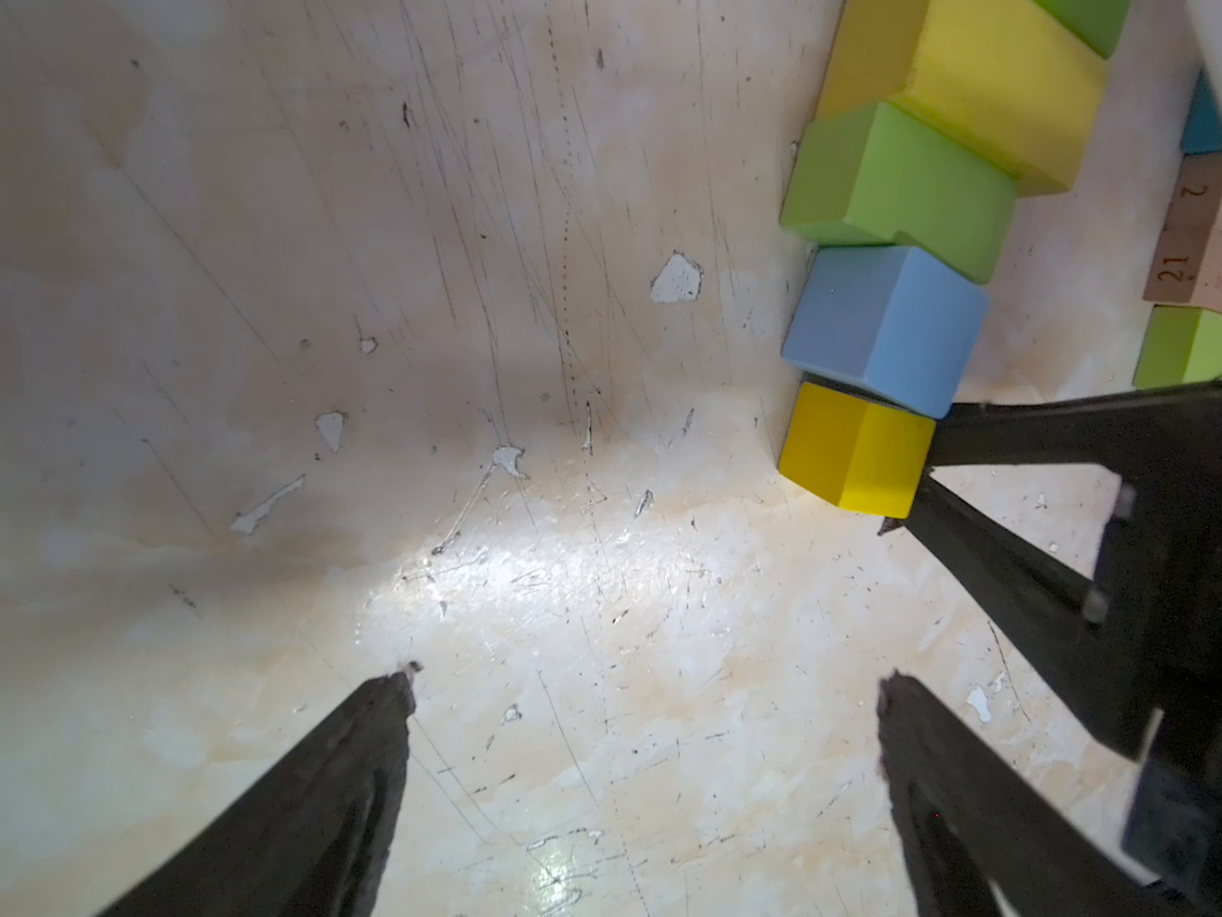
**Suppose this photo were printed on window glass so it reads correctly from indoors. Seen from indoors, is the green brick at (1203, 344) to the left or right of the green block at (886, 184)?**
right

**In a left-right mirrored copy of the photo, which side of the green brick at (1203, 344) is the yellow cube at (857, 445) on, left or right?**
right

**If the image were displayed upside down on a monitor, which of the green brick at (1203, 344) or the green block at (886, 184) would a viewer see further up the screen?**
the green brick

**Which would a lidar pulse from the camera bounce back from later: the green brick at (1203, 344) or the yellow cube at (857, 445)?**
the green brick

